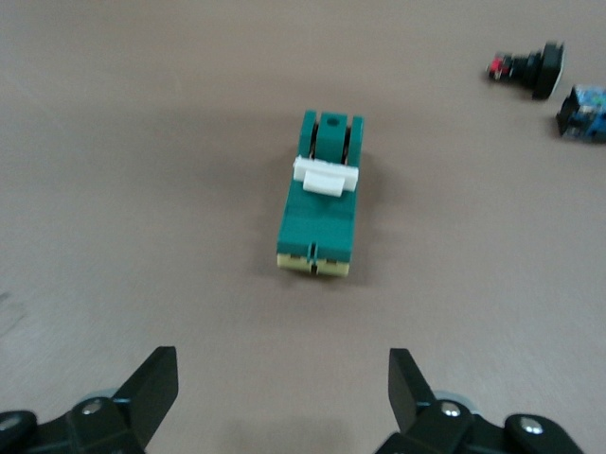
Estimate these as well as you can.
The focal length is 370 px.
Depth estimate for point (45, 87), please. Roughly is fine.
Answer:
about 34 centimetres
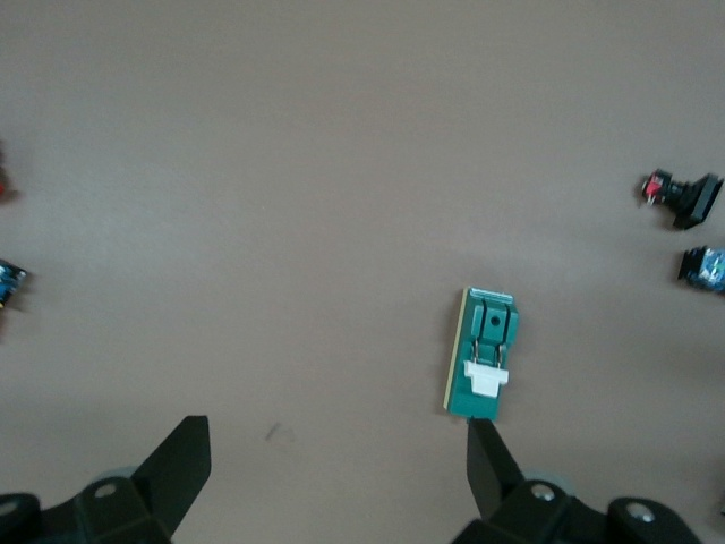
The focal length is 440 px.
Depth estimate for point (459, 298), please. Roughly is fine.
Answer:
about 44 centimetres
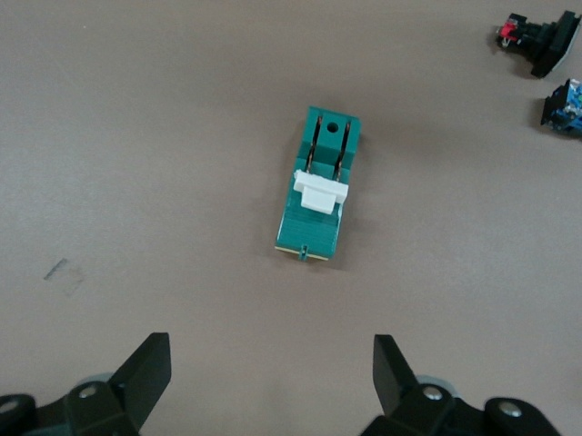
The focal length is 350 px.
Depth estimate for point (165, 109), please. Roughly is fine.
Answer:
about 30 centimetres
